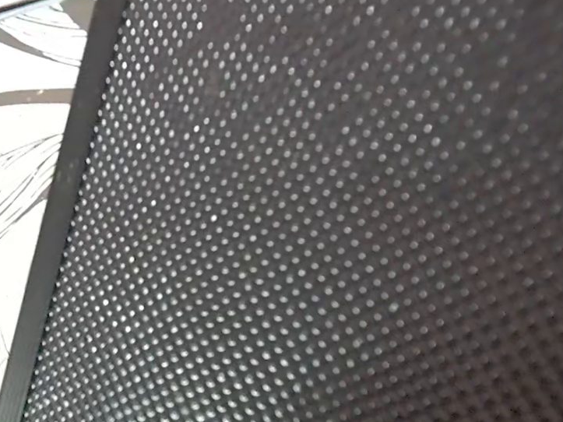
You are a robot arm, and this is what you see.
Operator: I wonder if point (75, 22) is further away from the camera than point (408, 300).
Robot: yes
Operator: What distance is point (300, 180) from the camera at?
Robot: 8.9 cm
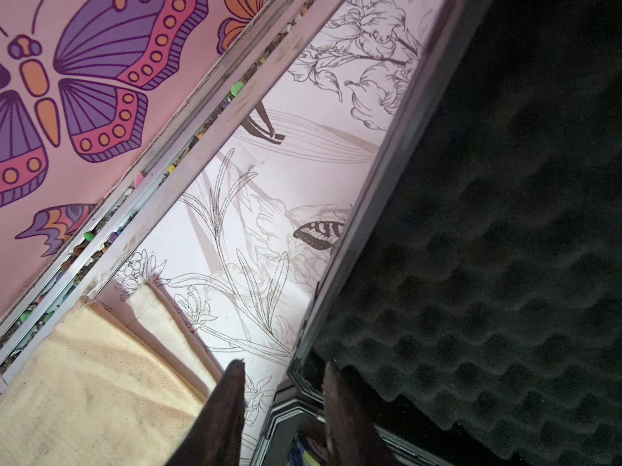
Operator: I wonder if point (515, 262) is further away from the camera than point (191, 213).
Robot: no
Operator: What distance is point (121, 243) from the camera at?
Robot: 23.2 cm
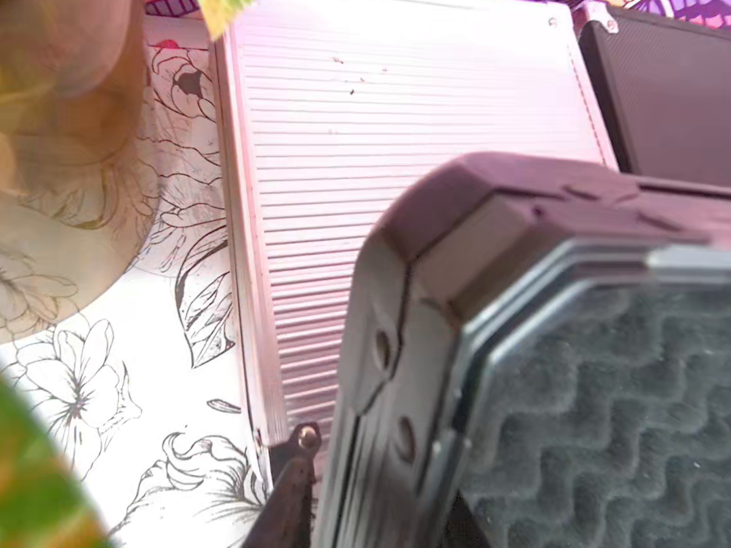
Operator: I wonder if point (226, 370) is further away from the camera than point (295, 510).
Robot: yes
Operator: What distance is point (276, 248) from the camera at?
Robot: 16.7 cm
